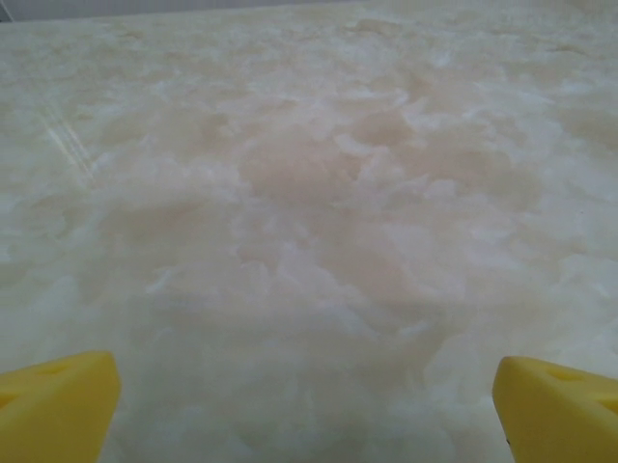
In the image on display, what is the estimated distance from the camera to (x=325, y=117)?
258 millimetres

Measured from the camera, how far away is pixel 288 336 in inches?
6.43

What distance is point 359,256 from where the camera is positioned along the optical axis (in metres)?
0.19

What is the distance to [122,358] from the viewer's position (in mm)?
161

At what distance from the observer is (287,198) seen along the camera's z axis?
213 mm

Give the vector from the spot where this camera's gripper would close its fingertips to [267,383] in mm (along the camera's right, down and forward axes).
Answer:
(-15, 25, 58)

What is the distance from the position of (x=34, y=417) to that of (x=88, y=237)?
15.4cm

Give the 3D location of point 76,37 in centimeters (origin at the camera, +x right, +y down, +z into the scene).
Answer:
(-21.2, -18.6, 35.3)

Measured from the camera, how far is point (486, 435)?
0.14 metres

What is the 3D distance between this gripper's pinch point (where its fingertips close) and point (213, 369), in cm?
7.6

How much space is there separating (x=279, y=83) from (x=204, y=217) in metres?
0.14

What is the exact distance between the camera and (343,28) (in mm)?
337

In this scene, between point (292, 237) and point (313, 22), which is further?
point (313, 22)

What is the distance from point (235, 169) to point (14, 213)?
129 mm

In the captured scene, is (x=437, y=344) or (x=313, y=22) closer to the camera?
(x=437, y=344)

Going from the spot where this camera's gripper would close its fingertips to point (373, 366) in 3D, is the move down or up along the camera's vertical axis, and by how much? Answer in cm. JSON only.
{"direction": "down", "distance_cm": 1.9}

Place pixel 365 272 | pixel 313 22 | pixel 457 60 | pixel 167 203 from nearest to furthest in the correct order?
pixel 365 272 < pixel 167 203 < pixel 457 60 < pixel 313 22

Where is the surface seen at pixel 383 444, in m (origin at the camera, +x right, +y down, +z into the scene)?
(0.029, 0.076, 0.136)

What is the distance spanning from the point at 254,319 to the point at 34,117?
23.9 cm

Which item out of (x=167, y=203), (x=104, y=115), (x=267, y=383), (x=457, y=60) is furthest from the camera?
(x=457, y=60)

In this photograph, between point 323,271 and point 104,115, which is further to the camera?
point 104,115

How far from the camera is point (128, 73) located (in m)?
0.31

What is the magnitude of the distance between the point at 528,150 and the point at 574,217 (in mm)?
53

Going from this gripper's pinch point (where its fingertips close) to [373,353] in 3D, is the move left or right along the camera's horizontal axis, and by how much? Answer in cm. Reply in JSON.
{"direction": "right", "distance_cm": 2.8}

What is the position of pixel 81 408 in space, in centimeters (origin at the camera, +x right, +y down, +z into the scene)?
(-4.8, 3.7, 8.1)

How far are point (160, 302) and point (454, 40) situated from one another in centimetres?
30.7

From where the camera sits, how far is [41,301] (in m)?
0.18
